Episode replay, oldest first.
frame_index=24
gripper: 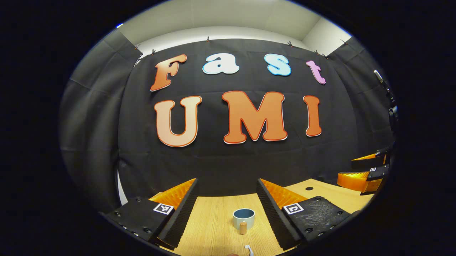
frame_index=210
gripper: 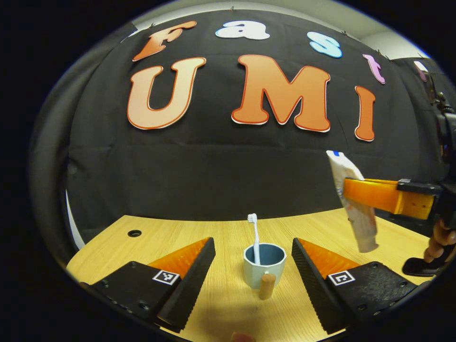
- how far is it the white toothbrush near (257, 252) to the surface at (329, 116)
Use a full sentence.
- The white toothbrush near (257, 252) and the surface at (329, 116) are 608mm apart.
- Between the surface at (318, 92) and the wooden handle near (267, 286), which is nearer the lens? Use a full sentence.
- Between the wooden handle near (267, 286) and the surface at (318, 92), the lens is nearest to the wooden handle near (267, 286).
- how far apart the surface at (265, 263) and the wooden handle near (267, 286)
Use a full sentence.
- From the surface at (265, 263) to the wooden handle near (267, 286) it is 129mm.
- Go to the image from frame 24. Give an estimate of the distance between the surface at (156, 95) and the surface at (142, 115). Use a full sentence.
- The Euclidean distance from the surface at (156, 95) to the surface at (142, 115) measures 166mm.
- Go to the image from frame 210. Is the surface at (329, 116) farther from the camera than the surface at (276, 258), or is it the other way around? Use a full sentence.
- As for the surface at (329, 116) and the surface at (276, 258), the farther away is the surface at (329, 116).
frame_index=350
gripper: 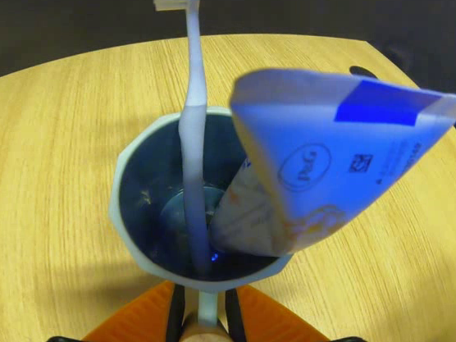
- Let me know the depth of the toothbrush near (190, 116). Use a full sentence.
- Along the camera's viewing axis, the toothbrush near (190, 116) is 110mm out.
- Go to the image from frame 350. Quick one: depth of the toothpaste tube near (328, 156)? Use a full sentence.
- In camera coordinates, the toothpaste tube near (328, 156) has a depth of 45mm.
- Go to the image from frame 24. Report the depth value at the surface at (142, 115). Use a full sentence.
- The distance between the lens and the surface at (142, 115) is 541mm.
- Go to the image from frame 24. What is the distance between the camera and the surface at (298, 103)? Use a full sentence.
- Relative to the camera, the surface at (298, 103) sits at a depth of 568mm.
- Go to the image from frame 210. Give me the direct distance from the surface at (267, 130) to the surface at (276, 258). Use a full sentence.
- The surface at (276, 258) lies at a distance from the surface at (267, 130) of about 437mm.
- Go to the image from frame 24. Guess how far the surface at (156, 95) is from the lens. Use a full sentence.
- The distance from the camera to the surface at (156, 95) is 544mm.
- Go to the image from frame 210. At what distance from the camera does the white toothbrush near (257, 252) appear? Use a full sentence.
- The range from the camera to the white toothbrush near (257, 252) is 261mm.
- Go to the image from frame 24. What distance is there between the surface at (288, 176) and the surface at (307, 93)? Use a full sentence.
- Between the surface at (288, 176) and the surface at (307, 93), the distance is 605mm.
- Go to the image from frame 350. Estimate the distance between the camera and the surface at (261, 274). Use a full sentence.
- Relative to the camera, the surface at (261, 274) sits at a depth of 87mm.
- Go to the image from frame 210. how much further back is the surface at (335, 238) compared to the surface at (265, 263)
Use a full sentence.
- The depth gap between the surface at (265, 263) and the farther surface at (335, 238) is 79mm.
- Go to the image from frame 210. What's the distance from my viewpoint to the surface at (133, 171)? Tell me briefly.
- The surface at (133, 171) sits 526mm from the camera.
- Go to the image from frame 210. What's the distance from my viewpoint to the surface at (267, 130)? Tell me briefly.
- The scene depth at the surface at (267, 130) is 487mm.
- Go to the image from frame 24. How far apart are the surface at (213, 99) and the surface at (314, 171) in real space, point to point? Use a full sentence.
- Taking depth into account, the surface at (213, 99) and the surface at (314, 171) are 845mm apart.
